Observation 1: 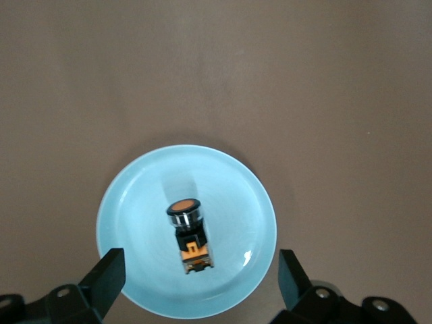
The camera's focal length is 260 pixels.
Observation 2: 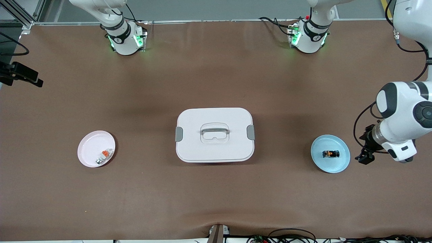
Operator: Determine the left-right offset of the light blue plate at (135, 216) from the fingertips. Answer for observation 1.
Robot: Left by 7.9 cm
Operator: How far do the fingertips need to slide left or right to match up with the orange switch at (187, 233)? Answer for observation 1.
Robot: Left by 1.9 cm
